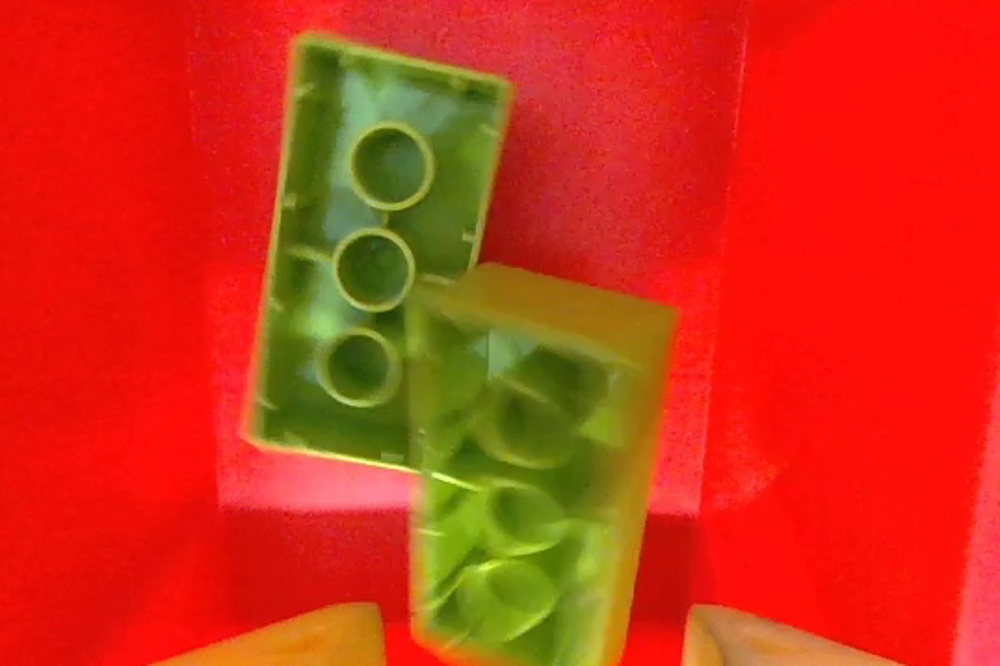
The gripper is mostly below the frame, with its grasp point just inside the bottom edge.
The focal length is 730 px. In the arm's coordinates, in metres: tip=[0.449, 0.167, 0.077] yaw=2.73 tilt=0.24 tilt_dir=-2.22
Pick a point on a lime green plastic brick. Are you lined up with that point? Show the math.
Lime green plastic brick: pixel (391, 147)
Going straight down, the gripper lands at: (519, 481)
Error right in the picture ≈ -0.020 m
Error up in the picture ≈ 0.063 m
Picture right, in the arm's axes = (cos(yaw), sin(yaw)) = (cos(2.73), sin(2.73)) = (-0.916, 0.400)
Picture up, in the arm's axes = (-sin(yaw), cos(yaw)) = (-0.400, -0.916)
Move = error right × picture right + error up × picture up = -0.020 × (-0.916, 0.400) + 0.063 × (-0.400, -0.916) = (-0.007, -0.066) m
Target = tip + move = (0.449, 0.167) + (-0.007, -0.066) = (0.442, 0.101) m
Distance to move = √((-0.007)² + (-0.066)²) = 0.066 m
Lined up (within 0.02 m)? 0.066 ≥ 0.02, so no
